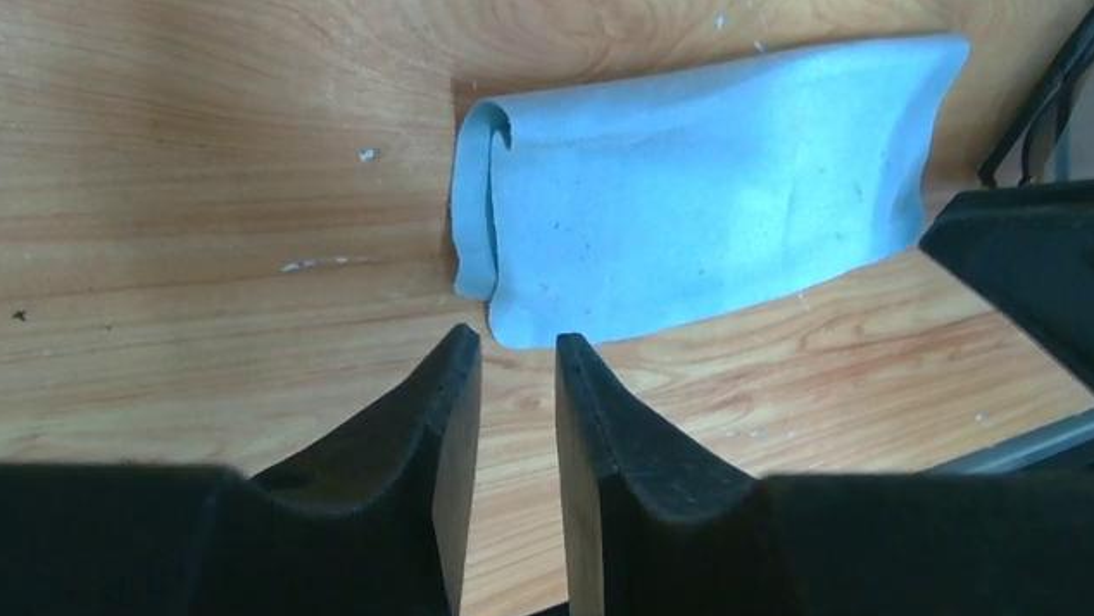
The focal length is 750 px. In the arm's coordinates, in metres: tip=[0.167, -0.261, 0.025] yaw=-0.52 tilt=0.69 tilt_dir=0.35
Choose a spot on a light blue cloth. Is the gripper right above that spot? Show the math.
Light blue cloth: pixel (665, 197)
Spot straight below the gripper: (478, 310)
Error right in the picture ≈ 0.047 m
Error up in the picture ≈ 0.020 m
Picture right, in the arm's axes = (cos(yaw), sin(yaw)) = (cos(-0.52), sin(-0.52)) = (0.868, -0.497)
Picture up, in the arm's axes = (-sin(yaw), cos(yaw)) = (0.497, 0.868)
Move = error right * picture right + error up * picture up = 0.047 * (0.868, -0.497) + 0.020 * (0.497, 0.868) = (0.051, -0.006) m
Target = tip + move = (0.167, -0.261) + (0.051, -0.006) = (0.218, -0.267) m
Length of the move = sqrt(0.051^2 + (-0.006)^2) = 0.051 m
Lined up (within 0.02 m)? 0.051 >= 0.02, so no
